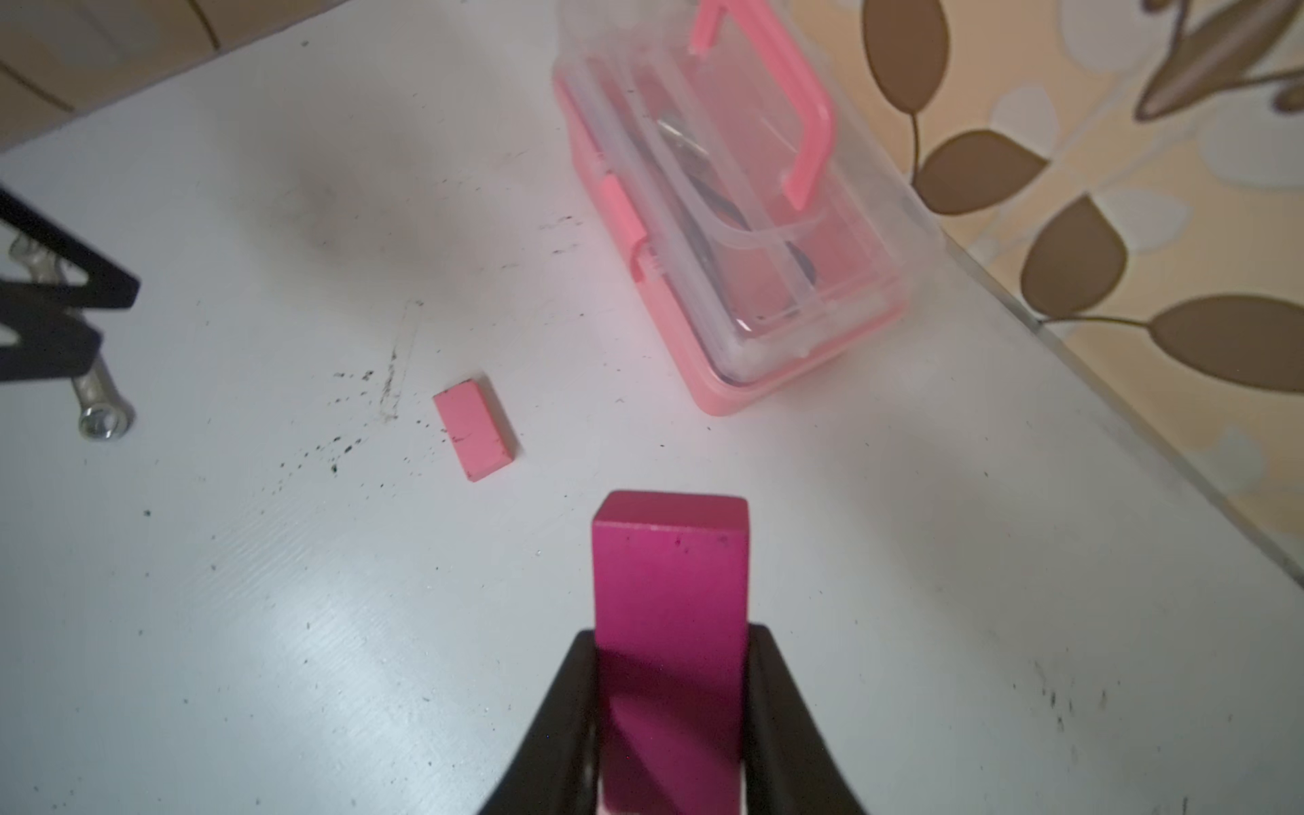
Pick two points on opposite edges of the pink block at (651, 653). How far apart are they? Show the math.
Actual size ≈ 2.7 cm
Edges: (598, 653), (745, 653)
Size in pixels = 745 − 598 = 147 px
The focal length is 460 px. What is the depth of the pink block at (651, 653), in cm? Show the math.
Distance = focal length × actual size ÷ size in pixels = 460 × 2.7 ÷ 147 = 8.4 cm
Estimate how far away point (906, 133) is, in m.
0.393
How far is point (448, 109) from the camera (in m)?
0.406
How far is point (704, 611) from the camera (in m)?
0.082
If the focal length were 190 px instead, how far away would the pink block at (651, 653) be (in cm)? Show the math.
Distance = focal length × actual size ÷ size in pixels = 190 × 2.7 ÷ 147 = 3.5 cm
